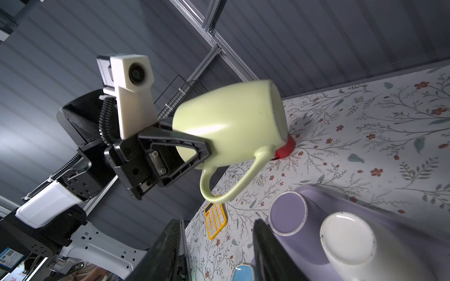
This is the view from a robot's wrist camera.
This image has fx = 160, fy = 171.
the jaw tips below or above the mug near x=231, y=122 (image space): below
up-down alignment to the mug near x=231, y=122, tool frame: up by 0.037 meters
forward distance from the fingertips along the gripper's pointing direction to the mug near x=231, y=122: 0.065 meters
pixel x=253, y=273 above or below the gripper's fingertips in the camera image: below
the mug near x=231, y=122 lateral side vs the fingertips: right
